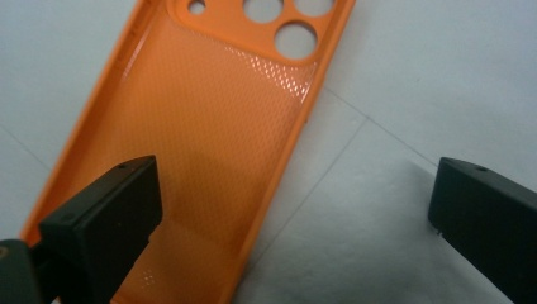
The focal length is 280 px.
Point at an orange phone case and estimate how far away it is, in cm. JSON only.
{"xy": [203, 139], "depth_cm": 10.7}
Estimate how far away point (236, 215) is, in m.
0.102
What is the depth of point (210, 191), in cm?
10.4
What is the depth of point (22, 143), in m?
0.113
